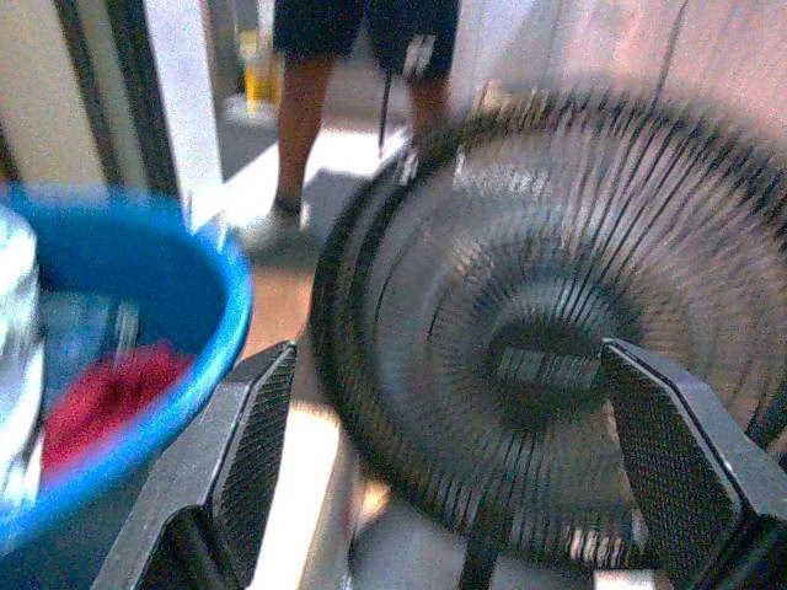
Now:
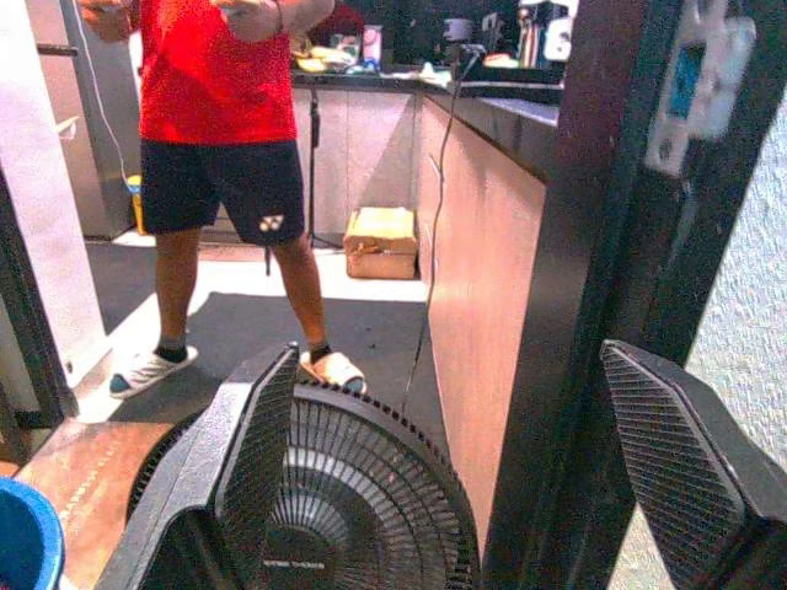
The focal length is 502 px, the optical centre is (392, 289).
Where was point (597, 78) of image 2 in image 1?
out of view
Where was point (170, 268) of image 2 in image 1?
[297, 106]
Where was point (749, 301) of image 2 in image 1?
out of view
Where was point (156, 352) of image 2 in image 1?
[273, 207]
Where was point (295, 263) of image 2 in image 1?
[437, 110]
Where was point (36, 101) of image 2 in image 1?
out of view
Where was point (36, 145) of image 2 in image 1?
out of view
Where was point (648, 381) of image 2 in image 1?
on the gripper
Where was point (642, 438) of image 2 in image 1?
on the gripper
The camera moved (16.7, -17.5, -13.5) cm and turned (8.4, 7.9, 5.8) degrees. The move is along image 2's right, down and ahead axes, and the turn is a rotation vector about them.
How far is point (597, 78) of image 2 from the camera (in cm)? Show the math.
Match in image 1: out of view, so can't triangulate
Estimated depth ≈ 25.1 cm
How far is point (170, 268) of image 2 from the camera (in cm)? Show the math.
Match in image 1: (297, 106)
Lens distortion: small
Corrected for the turn = (297, 106) rotated by (-8.4, -7.9, -5.8) degrees = (214, 194)
Parallax in y = 194 − 268 = -74 px
Pixels from centre = 194 − 289 = -95 px
Depth = (focal length × move down − pixels from centre × move ahead) / parallax = (502 × (-17.5) − (-95) × (-13.5)) / (-74) = (-8785 − 1282.5) / (-74) = -10067.5 / (-74) = 136.0 cm
